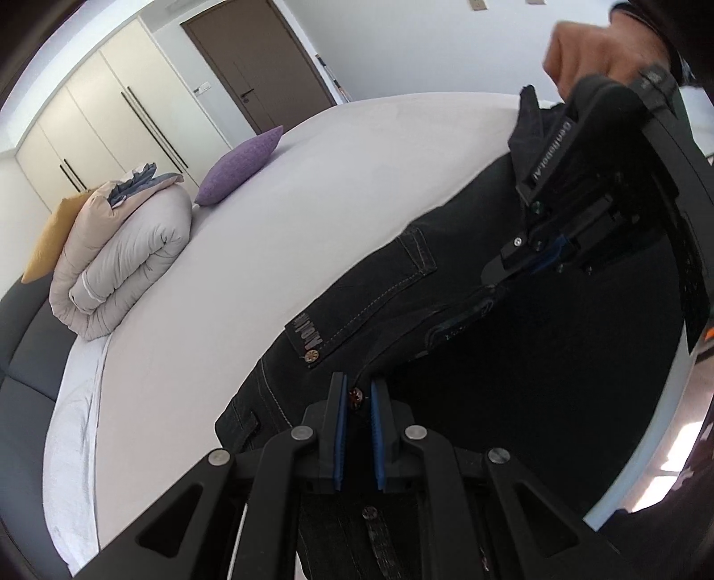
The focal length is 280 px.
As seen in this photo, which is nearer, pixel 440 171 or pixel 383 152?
pixel 440 171

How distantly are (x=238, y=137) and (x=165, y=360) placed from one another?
2.789 metres

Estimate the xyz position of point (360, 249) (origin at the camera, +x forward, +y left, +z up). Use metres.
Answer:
(0.353, -0.006, 0.076)

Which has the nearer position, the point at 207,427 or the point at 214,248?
the point at 207,427

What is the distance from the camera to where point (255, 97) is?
2.120m

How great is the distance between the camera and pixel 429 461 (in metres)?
0.060

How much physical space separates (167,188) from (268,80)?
7.159 ft

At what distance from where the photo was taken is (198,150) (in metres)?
1.746

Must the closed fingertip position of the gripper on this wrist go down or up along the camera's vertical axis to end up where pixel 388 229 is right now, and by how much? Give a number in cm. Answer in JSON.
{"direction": "up", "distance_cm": 13.9}

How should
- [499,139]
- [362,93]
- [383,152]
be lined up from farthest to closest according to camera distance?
1. [362,93]
2. [383,152]
3. [499,139]

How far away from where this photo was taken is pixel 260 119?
2.302 meters

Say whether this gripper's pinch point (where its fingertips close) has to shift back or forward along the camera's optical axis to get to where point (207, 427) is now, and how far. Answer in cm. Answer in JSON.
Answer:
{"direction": "forward", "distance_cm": 14.9}

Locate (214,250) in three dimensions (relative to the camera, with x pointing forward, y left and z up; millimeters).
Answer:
(608, 351, 142)

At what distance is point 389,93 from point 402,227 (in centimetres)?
229.8

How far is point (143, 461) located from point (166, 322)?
323 millimetres

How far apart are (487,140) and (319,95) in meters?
2.963

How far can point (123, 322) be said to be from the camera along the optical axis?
713 millimetres

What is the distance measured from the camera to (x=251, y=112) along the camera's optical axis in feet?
7.208

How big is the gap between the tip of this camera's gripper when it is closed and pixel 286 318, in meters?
0.222

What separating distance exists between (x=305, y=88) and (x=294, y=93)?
0.135 m

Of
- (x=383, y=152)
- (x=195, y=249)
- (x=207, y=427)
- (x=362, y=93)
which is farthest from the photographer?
(x=362, y=93)

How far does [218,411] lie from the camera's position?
28.8cm

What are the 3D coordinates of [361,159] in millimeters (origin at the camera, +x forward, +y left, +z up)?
(563, -13, 340)

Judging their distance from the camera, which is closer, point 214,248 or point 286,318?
point 286,318

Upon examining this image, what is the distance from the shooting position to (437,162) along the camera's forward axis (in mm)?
417

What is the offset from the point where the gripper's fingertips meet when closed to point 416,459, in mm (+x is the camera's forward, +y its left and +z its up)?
(-65, -17, -7)

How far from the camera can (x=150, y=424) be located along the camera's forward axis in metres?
0.334
